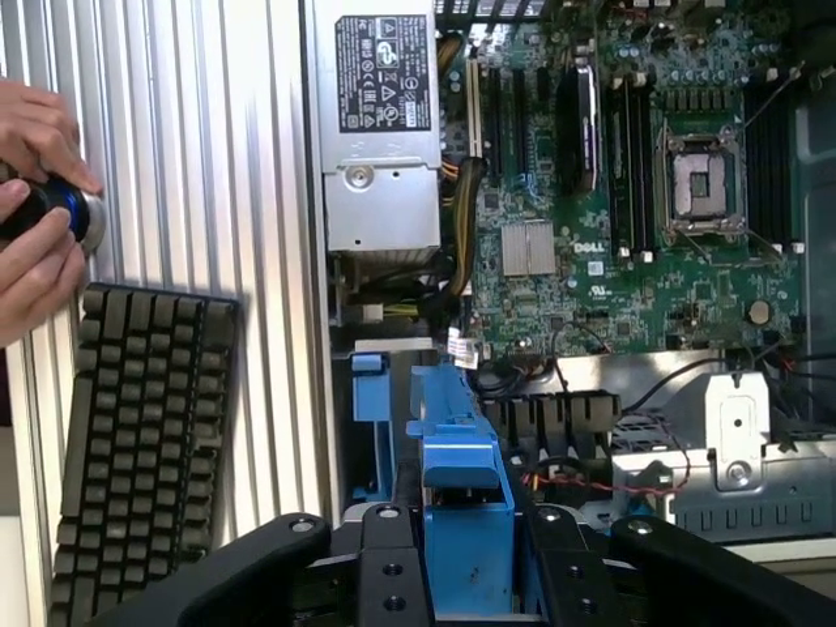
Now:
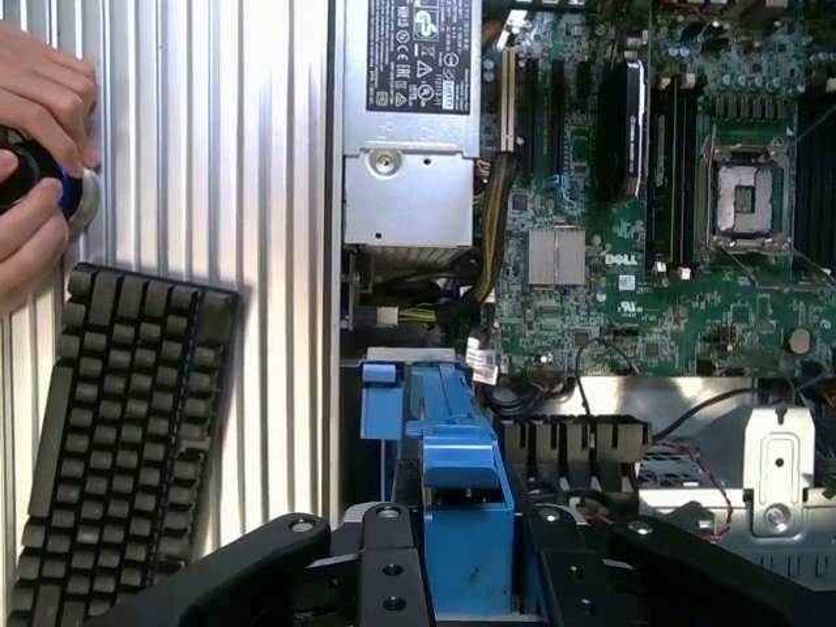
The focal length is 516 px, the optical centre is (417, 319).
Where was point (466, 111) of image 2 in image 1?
[428, 128]
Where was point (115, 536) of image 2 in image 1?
[141, 530]
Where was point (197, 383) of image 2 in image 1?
[206, 386]
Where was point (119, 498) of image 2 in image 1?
[142, 495]
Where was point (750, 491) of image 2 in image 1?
[713, 451]
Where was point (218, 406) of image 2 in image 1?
[227, 406]
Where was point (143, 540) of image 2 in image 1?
[166, 532]
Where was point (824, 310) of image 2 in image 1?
[781, 282]
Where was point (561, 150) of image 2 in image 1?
[525, 151]
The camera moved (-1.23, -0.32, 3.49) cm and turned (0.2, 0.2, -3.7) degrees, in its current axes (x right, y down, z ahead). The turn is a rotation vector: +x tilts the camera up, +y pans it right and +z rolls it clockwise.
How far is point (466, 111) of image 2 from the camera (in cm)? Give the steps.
Match in image 1: (428, 128)
Lens distortion: small
With the camera's turn undone = (428, 128) rotated by (-0.2, -0.2, 3.7) degrees = (438, 131)
Disparity in x = 438 - 466 = -28 px
Pixels from centre = 438 - 417 = 21 px
Depth = (focal length * move right - pixels from centre * move ahead) / disparity = (516 * (-1.23) - 21 * 3.49) / (-28) = (-634.68 - 73.29) / (-28) = -707.97 / (-28) = 25.3 cm
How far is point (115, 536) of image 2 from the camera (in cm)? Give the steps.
Match in image 1: (141, 530)
Lens distortion: small
With the camera's turn undone = (141, 530) rotated by (-0.2, -0.2, 3.7) degrees = (125, 514)
Disparity in y = 514 - 536 = -22 px
Pixels from centre = 514 - 319 = 195 px
Depth = (focal length * move down - pixels from centre * move ahead) / disparity = (516 * (-0.32) - 195 * 3.49) / (-22) = (-165.12 - 680.55) / (-22) = -845.67 / (-22) = 38.4 cm
